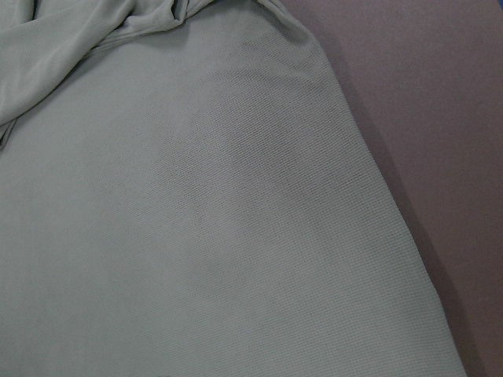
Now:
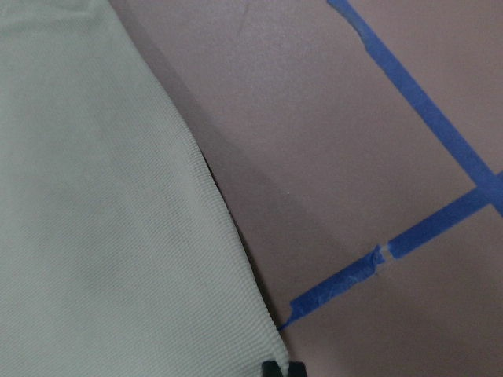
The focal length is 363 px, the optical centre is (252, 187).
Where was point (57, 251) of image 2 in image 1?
[261, 284]
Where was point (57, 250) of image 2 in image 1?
[261, 284]
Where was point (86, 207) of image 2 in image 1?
[290, 256]
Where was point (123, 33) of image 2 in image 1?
[343, 106]
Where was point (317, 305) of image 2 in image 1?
out of view
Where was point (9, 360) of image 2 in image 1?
[213, 356]
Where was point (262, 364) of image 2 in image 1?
out of view
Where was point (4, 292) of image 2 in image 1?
[212, 302]
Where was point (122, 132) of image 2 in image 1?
[331, 199]
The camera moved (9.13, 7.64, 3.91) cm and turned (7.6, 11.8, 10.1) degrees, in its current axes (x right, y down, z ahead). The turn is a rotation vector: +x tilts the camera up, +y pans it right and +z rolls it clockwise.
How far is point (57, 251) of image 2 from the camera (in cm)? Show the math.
In image 1: (261, 284)
Lens distortion: small
With the camera's turn undone = (261, 284) rotated by (-7.6, -11.8, -10.1) degrees = (207, 343)
Parallax in x = 207 - 57 = 150 px
Pixels from centre = 207 - 252 = -45 px
Depth = (focal length × move right - pixels from centre × move ahead) / parallax = (363 × 9.13 - (-45) × 3.91) / 150 = (3314.19 - (-175.95)) / 150 = 3490.14 / 150 = 23.3 cm
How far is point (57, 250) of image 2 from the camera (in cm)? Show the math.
In image 1: (261, 284)
Lens distortion: small
With the camera's turn undone = (261, 284) rotated by (-7.6, -11.8, -10.1) degrees = (207, 343)
Parallax in x = 207 - 57 = 150 px
Pixels from centre = 207 - 252 = -45 px
Depth = (focal length × move right - pixels from centre × move ahead) / parallax = (363 × 9.13 - (-45) × 3.91) / 150 = (3314.19 - (-175.95)) / 150 = 3490.14 / 150 = 23.3 cm
